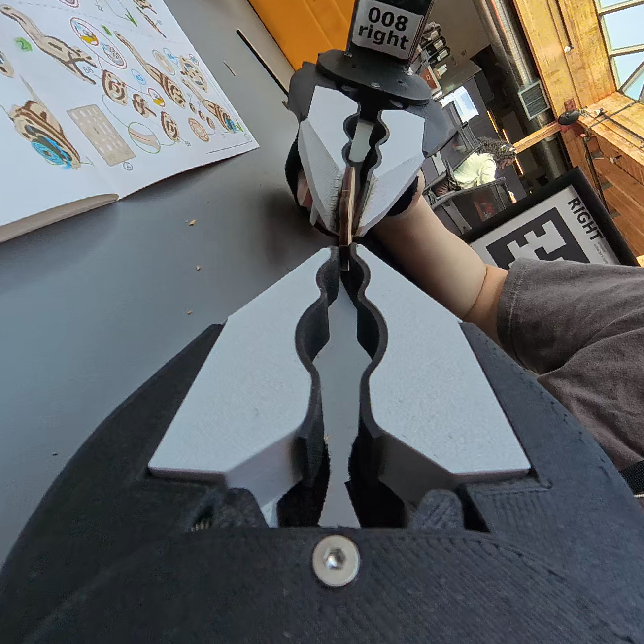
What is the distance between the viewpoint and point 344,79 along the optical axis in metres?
0.211

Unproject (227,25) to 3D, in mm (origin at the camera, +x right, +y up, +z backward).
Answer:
(-78, 252, -318)

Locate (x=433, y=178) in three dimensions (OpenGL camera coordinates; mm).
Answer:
(968, 1242, -3214)

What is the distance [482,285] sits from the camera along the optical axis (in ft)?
1.477

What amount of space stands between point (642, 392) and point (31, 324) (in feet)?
1.252

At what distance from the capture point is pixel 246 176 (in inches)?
9.85

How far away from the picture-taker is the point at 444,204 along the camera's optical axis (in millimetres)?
2851

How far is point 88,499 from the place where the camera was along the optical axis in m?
0.066

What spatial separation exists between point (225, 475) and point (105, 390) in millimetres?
81

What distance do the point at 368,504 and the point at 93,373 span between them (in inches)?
5.69

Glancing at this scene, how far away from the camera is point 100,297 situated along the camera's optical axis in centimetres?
13.9

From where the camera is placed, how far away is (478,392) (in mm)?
77

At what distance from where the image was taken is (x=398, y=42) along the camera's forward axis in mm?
230

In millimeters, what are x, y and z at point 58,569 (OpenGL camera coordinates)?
(-35, -32, -59)

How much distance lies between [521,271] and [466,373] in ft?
1.351

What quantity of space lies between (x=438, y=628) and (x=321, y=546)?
0.016 metres

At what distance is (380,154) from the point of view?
0.584 ft
